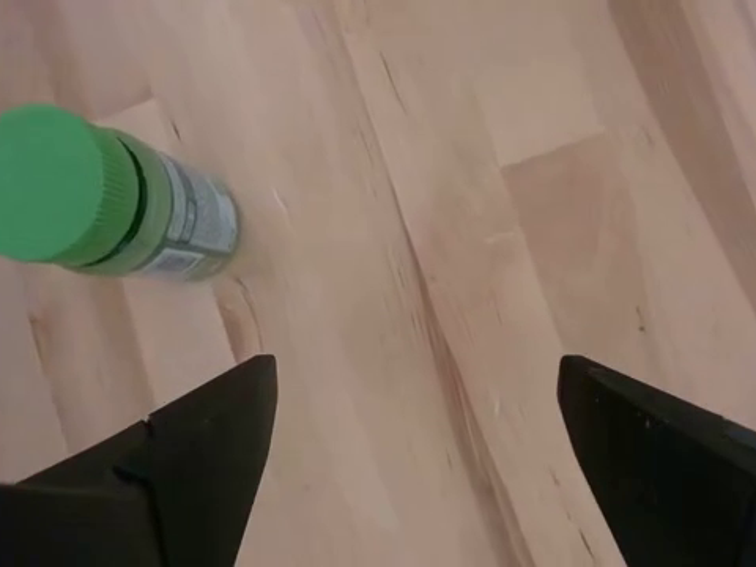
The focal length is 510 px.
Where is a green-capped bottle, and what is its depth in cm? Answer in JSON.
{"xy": [54, 183], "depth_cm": 13.4}
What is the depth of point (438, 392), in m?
0.22
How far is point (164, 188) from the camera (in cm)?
16.3
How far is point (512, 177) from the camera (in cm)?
21.7
